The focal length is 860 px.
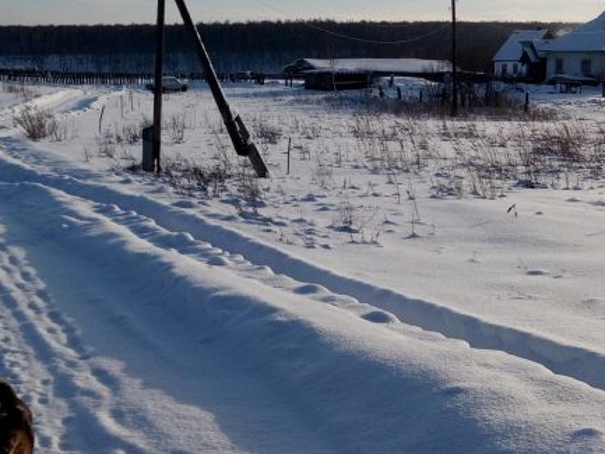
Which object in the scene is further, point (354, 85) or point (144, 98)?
point (354, 85)

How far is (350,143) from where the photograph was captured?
2280 cm

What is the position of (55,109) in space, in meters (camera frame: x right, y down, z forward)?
(-10.63, -5.05, 36.21)

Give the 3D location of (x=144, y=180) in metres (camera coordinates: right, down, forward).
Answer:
(-2.86, -0.85, 15.46)

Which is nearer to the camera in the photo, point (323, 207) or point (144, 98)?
point (323, 207)

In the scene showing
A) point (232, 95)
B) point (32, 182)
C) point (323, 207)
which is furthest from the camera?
point (232, 95)

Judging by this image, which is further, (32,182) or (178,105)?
(178,105)

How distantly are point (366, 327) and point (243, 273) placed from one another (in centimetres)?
242

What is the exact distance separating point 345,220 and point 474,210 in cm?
196

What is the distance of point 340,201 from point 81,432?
8345 millimetres

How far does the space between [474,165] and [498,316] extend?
418 inches

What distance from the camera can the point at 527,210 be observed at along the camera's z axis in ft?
40.4

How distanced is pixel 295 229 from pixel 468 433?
6.38m

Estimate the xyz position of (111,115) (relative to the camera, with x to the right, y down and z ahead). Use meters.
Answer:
(-7.71, -4.51, 34.03)

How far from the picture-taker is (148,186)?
1474 cm

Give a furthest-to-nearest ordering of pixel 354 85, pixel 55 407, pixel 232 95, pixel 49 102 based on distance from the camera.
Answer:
pixel 354 85
pixel 232 95
pixel 49 102
pixel 55 407

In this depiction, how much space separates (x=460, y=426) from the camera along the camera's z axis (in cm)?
498

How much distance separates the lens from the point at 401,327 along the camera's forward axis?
22.6ft

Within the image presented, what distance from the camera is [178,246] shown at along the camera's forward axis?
1020cm

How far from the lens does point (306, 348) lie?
6.44 metres

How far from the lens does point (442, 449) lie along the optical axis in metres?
4.87

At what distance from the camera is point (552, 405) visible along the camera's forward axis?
5.10 meters

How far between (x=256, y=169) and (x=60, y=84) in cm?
5147
